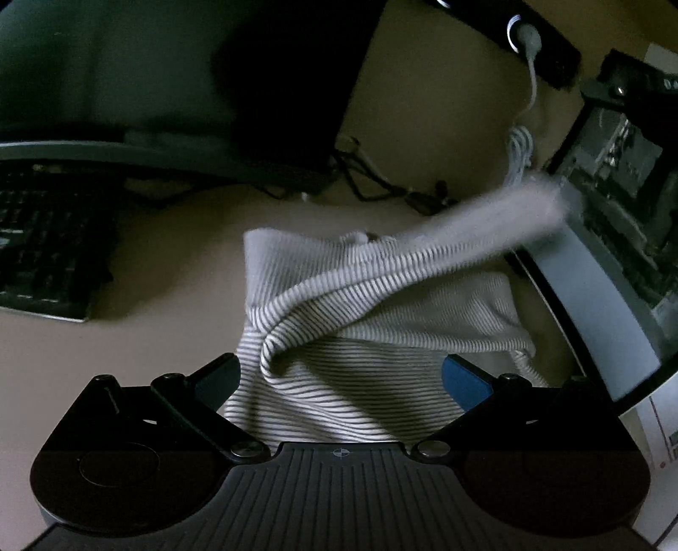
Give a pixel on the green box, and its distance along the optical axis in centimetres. I can't spot any green box.
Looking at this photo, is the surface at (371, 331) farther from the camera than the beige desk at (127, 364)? yes
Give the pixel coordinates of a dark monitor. (127, 84)
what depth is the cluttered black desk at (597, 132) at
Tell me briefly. I can't find the cluttered black desk in this picture.
